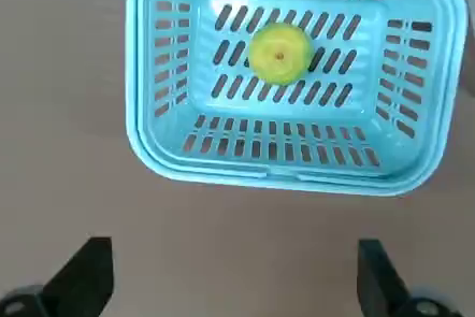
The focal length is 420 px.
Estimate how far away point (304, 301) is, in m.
0.667
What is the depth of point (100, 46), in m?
0.580
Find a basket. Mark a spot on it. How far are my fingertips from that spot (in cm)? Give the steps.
Where the fingertips would meet: at (237, 245), depth ≈ 15.6 cm
Basket: at (289, 178), depth ≈ 43.3 cm
Ahead = object depth − fingertip depth = 43.3 − 15.6 = 27.7 cm
Right of the fingertips ≈ 3.9 cm
Down from the fingertips ≈ 2.1 cm
Straight-line distance = √(ahead² + right² + down²) = √(27.7² + 3.9² + 2.1²) = 28.1 cm
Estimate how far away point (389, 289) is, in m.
0.107
